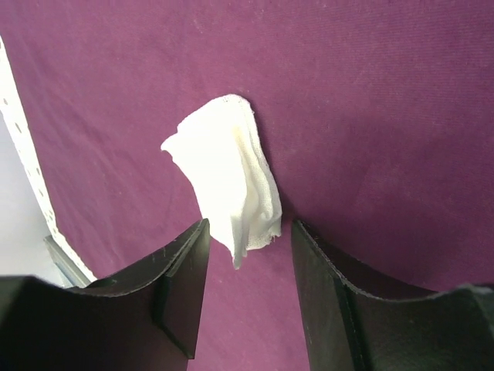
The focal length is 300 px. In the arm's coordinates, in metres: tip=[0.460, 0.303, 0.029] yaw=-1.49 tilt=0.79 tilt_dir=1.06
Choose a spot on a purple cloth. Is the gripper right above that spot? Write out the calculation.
Purple cloth: at (371, 97)
Spot straight below the gripper: (250, 226)
Gap right in the image ~ 0.044 m
Gap up in the image ~ 0.066 m
Image right, in the arm's axes = (cos(yaw), sin(yaw)) = (cos(-1.49), sin(-1.49)) = (0.081, -0.997)
Image up, in the arm's axes = (-sin(yaw), cos(yaw)) = (0.997, 0.081)
Move = gap right * image right + gap up * image up = 0.044 * (0.081, -0.997) + 0.066 * (0.997, 0.081) = (0.069, -0.039) m
Target = tip + move = (0.460, 0.303) + (0.069, -0.039) = (0.529, 0.264) m
Length of the move = sqrt(0.069**2 + (-0.039)**2) = 0.079 m
Lined up (within 0.02 m)? 0.079 >= 0.02, so no
